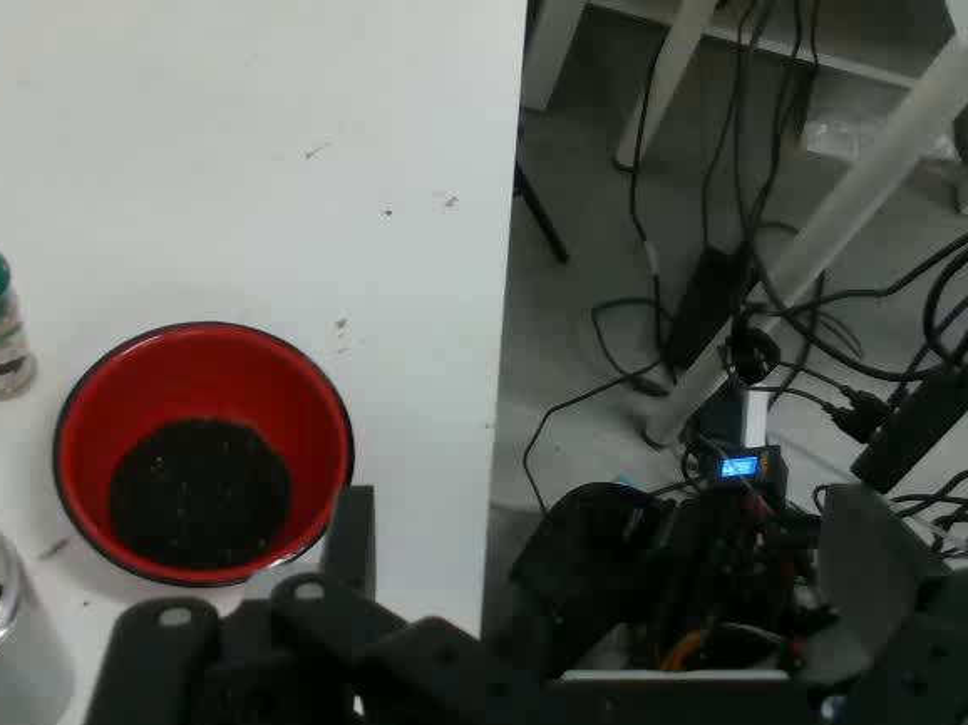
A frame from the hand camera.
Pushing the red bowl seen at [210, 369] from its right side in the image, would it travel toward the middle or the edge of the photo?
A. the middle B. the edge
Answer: B
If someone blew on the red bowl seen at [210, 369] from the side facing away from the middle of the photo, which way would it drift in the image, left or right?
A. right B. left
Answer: A
